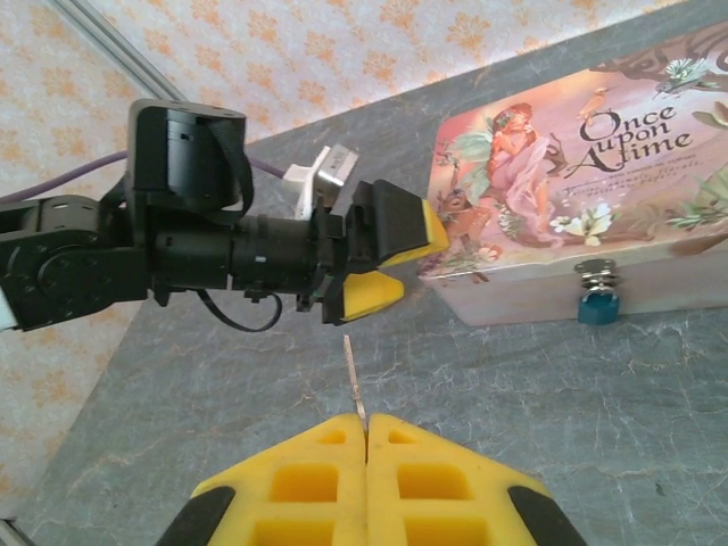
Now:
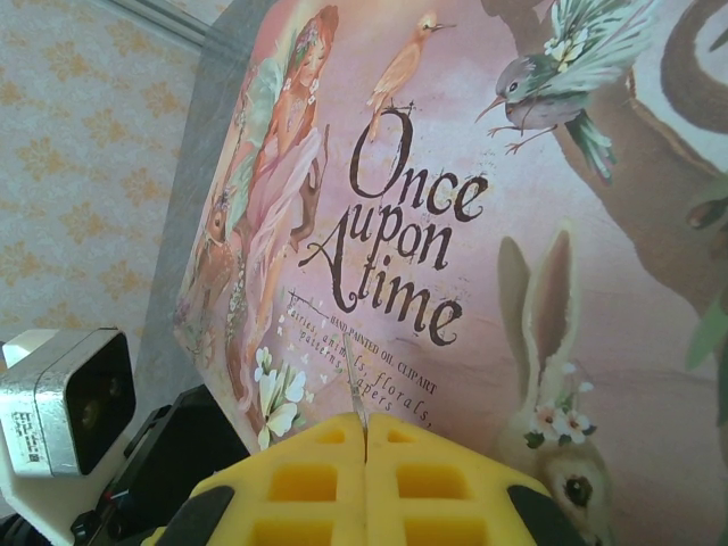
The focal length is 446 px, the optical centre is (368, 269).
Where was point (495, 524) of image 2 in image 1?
on the gripper
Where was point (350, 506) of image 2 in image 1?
on the gripper
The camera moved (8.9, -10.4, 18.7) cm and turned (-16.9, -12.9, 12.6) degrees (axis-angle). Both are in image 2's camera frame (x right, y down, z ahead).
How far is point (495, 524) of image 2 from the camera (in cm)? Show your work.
Same point in image 1: it moves with the camera, so can't triangulate
Depth ≈ 5.6 cm
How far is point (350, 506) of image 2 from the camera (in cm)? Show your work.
Same point in image 1: it moves with the camera, so can't triangulate
Depth ≈ 6.0 cm
